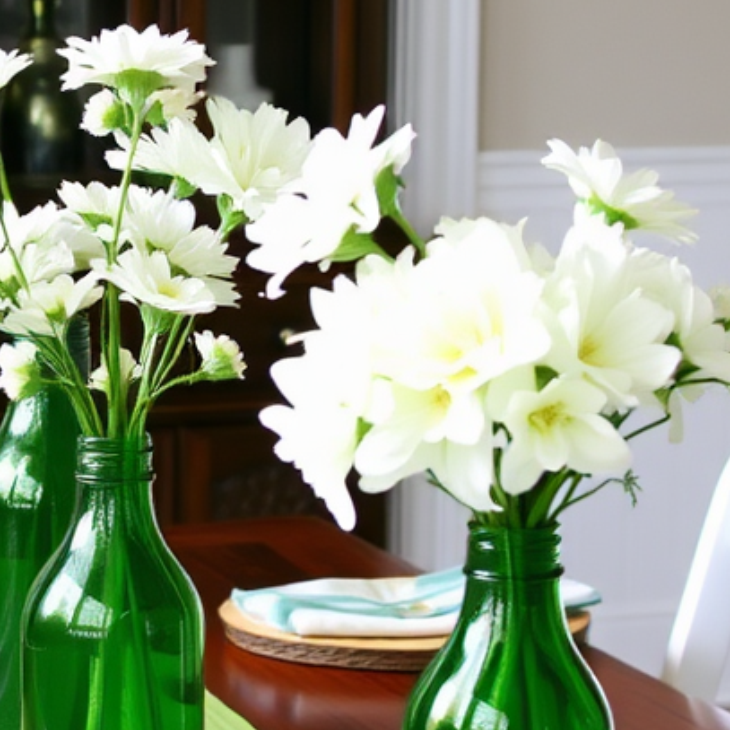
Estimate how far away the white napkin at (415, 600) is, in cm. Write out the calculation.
Edge pixels: (246, 618), (596, 591)
Physical span: about 28.3 cm
Apparent span = sqrt((596 - 246)^2 + (618 - 591)^2) = 351 px
Focal length: about 2730 px
Depth = focal length * physical span / apparent span = 2730 * 28.3 / 351 = 220.1 cm
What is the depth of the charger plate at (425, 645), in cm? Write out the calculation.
Edge pixels: (222, 627), (582, 641)
Physical span: about 28.1 cm
Apparent span = sqrt((582 - 222)^2 + (641 - 627)^2) = 360 px
Depth = focal length * physical span / apparent span = 2730 * 28.1 / 360 = 213.1 cm
